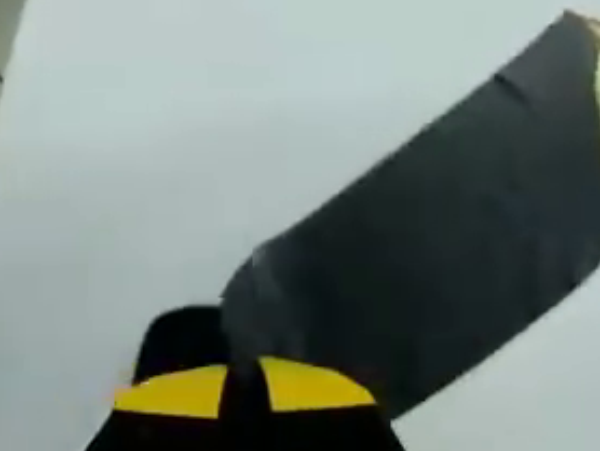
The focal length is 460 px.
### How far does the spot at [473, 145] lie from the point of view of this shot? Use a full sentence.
The z-distance from the camera to the spot at [473, 145] is 10.6 inches.

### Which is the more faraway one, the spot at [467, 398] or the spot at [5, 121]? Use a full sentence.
Seen from the camera, of the spot at [467, 398] and the spot at [5, 121] the further one is the spot at [5, 121].

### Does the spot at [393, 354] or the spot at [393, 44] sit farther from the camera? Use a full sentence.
Of the two, the spot at [393, 354] and the spot at [393, 44], the farther is the spot at [393, 44].

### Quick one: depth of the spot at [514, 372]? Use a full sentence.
The spot at [514, 372] appears at a camera distance of 8.1 inches.

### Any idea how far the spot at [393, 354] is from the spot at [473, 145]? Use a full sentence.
A straight line from the spot at [393, 354] to the spot at [473, 145] would be 5.5 inches long.

